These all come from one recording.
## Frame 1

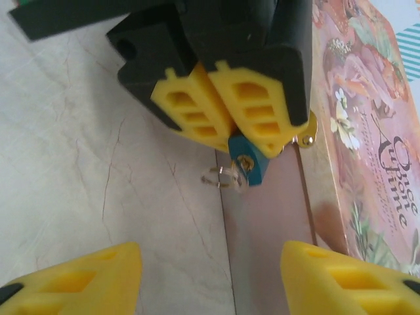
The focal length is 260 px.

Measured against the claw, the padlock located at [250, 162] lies right.
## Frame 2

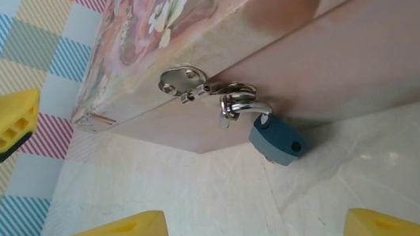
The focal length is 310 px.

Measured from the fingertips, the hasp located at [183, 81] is 2 inches away.
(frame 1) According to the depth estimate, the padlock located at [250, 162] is 4 inches from the camera.
